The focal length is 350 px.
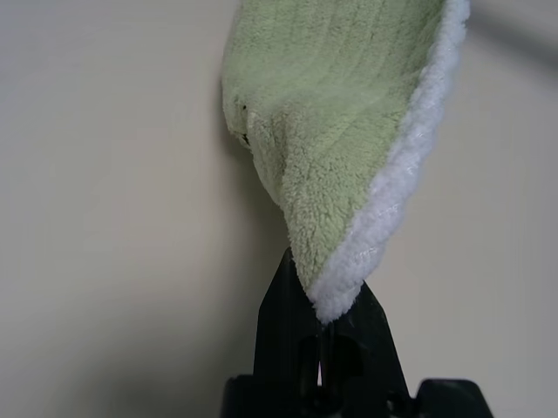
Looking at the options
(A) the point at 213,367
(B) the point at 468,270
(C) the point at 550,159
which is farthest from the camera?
(C) the point at 550,159

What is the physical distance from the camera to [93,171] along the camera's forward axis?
0.181m

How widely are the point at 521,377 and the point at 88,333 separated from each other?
0.177 m

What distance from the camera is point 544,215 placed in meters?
0.207

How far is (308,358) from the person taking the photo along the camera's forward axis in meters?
0.073

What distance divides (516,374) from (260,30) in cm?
20.1

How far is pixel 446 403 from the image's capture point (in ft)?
0.190

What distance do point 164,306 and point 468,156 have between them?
0.698 feet

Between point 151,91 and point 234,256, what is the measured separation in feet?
0.467

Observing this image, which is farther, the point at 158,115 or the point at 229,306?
the point at 158,115

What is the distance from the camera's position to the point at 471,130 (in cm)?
25.0

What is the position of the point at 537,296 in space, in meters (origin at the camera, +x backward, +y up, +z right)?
(-0.171, -0.042, 0.130)

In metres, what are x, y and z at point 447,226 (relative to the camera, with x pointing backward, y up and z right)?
(-0.191, -0.008, 0.094)

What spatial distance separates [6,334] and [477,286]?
20.5cm

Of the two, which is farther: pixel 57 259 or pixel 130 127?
pixel 130 127

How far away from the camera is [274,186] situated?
0.121 m

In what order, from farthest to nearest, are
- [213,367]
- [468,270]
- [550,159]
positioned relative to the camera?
1. [550,159]
2. [468,270]
3. [213,367]

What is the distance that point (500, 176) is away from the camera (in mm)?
223

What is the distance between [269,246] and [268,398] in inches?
4.04

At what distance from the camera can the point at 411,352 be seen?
0.147m

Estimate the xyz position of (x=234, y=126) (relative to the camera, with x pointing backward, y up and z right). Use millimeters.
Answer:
(-155, 39, -20)

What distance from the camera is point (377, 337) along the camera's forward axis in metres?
0.073
